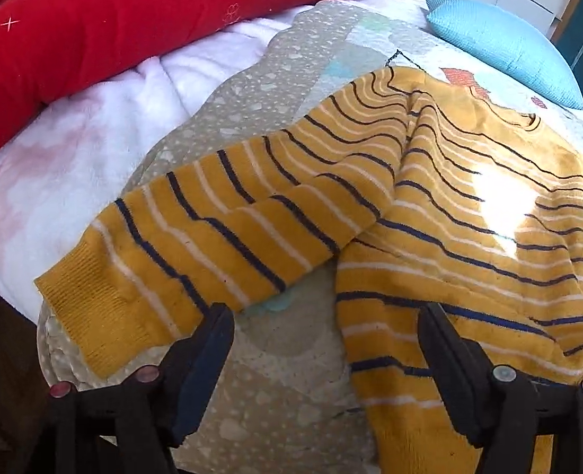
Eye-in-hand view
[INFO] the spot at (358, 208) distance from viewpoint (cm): 22
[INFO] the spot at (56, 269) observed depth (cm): 16
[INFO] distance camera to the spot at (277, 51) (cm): 39
